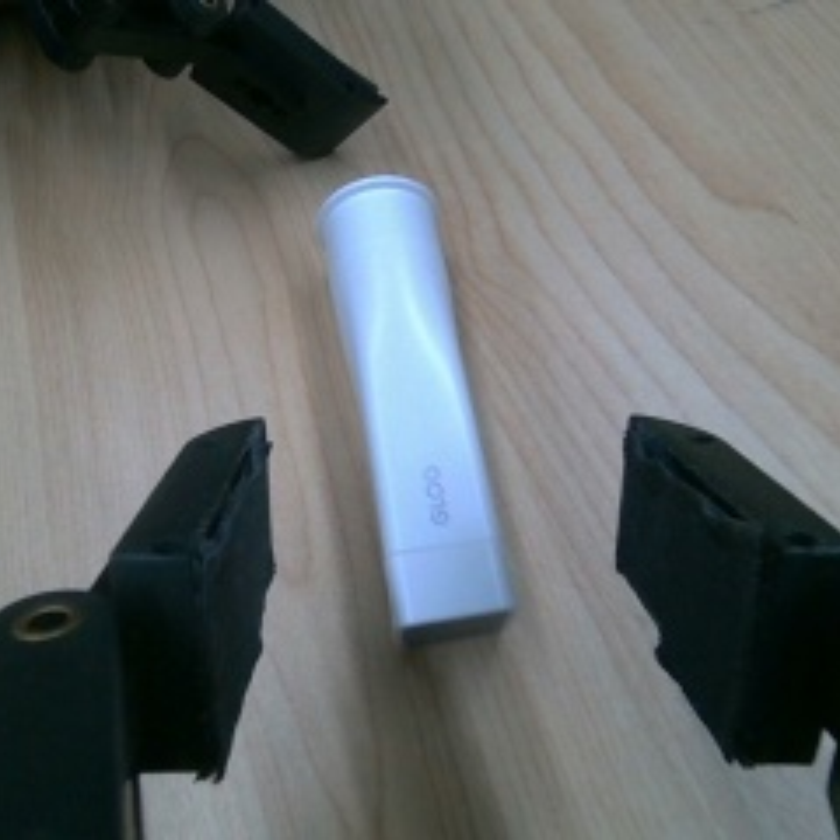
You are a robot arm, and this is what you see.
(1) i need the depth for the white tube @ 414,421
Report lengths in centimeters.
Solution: about 13.1 cm
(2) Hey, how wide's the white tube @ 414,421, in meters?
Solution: about 0.020 m
